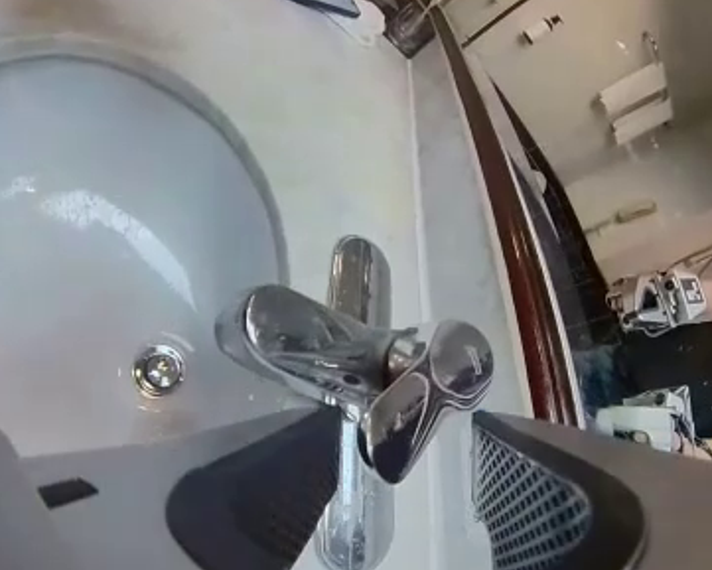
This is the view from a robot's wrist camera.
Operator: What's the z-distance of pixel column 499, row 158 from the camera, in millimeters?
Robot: around 298 millimeters
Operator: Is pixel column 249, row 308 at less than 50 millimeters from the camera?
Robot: no
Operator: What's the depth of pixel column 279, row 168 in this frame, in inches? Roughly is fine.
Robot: around 10 inches
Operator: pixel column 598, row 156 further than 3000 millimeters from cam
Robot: no
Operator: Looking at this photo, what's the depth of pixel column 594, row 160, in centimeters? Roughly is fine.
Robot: around 130 centimeters
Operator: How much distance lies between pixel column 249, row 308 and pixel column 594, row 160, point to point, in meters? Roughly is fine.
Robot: around 1.99 meters
